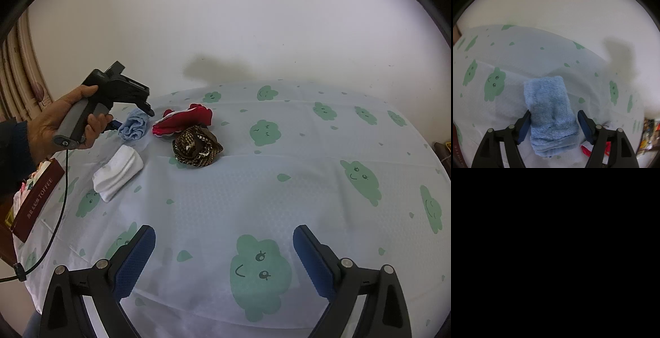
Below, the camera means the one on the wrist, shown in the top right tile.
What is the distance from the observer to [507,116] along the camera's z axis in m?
0.10

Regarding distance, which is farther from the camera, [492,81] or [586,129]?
[492,81]

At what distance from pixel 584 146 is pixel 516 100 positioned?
142 millimetres

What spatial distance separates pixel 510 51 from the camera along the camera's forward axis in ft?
0.41

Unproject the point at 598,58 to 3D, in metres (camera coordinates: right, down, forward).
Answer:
(0.113, -0.080, 0.173)

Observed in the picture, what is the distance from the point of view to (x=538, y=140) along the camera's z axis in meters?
0.08

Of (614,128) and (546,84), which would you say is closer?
(546,84)

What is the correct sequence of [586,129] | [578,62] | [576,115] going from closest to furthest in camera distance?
[586,129], [576,115], [578,62]

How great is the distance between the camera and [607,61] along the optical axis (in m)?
0.17

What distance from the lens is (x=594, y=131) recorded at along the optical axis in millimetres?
65

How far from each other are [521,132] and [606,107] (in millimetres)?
168

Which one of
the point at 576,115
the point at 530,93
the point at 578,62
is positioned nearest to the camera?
the point at 530,93

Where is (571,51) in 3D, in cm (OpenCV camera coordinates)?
(3.5, -8.2, 15.6)

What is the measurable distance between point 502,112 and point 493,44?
15.2 cm

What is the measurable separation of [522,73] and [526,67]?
0.042 ft

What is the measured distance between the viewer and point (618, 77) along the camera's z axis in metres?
0.18

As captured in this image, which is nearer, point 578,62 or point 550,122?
point 550,122

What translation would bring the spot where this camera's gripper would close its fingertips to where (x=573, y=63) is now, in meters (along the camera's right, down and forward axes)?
(0.036, -0.086, 0.019)

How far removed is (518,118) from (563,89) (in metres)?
0.08

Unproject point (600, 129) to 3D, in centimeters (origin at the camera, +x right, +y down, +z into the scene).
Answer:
(4.7, 4.2, 6.3)

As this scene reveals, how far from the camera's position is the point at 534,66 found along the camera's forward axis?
0.13 meters

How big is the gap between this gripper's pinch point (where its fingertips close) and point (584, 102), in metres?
0.05

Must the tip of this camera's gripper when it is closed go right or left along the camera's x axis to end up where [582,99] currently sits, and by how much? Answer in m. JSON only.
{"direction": "right", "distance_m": 0.049}

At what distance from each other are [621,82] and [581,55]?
15.5cm

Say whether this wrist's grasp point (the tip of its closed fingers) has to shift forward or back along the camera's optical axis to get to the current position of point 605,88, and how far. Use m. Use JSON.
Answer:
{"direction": "forward", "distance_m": 0.027}

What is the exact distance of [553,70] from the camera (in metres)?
0.14

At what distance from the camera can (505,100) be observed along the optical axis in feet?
0.35
